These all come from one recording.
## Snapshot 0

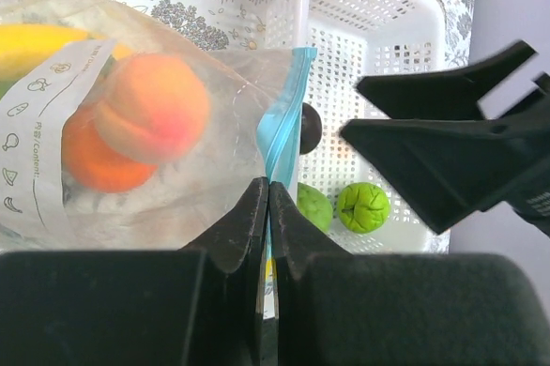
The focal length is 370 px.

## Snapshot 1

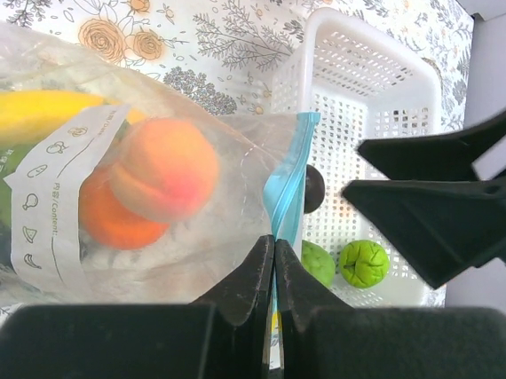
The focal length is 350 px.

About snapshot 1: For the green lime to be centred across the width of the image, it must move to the left.
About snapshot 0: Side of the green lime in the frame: right.
